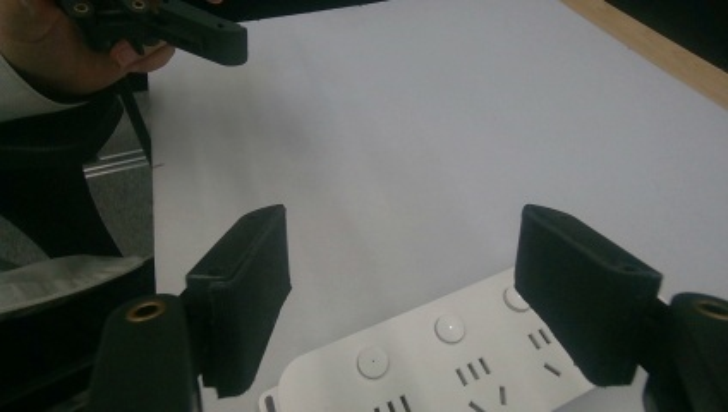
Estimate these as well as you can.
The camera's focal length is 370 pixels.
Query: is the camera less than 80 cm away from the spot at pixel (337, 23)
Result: yes
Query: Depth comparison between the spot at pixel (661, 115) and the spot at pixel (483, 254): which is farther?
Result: the spot at pixel (661, 115)
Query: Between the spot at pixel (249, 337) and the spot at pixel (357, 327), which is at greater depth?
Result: the spot at pixel (357, 327)
